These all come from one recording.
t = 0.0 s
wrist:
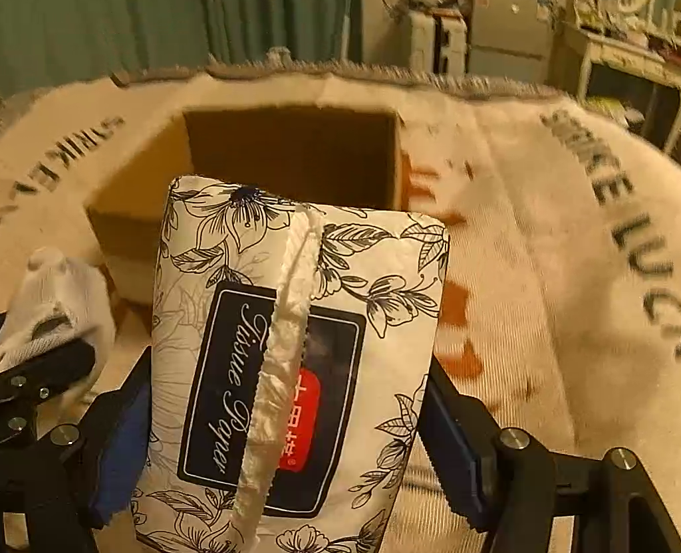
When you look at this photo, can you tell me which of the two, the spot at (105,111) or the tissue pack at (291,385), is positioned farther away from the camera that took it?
spot at (105,111)
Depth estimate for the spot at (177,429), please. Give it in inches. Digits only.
3.6
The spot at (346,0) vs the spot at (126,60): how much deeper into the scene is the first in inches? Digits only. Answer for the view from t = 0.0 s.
19.2
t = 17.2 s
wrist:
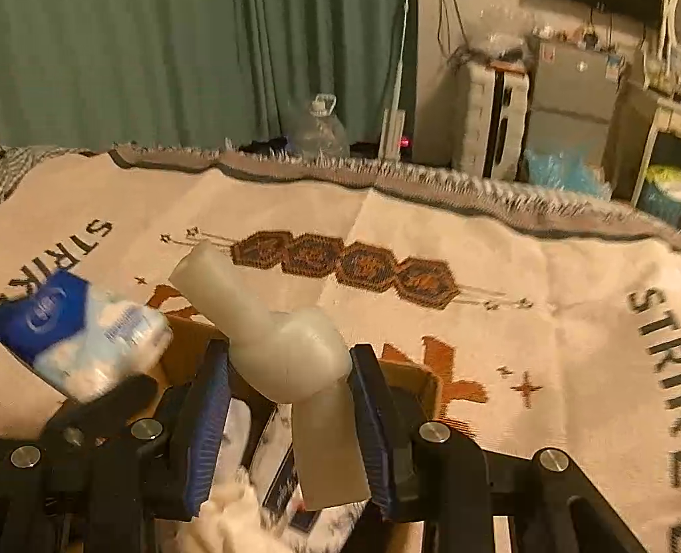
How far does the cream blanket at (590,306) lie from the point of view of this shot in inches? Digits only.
14.9
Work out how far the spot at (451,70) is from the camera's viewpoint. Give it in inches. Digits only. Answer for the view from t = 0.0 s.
65.4
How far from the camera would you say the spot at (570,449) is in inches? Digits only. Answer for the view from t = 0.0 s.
8.1
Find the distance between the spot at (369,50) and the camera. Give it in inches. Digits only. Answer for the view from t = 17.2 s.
74.2
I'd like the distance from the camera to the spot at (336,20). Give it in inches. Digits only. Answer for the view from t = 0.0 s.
76.3
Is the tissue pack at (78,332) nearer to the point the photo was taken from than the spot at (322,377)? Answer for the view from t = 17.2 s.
no
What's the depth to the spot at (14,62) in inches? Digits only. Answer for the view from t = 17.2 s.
28.5
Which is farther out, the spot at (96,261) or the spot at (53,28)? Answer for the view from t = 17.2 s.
spot at (53,28)
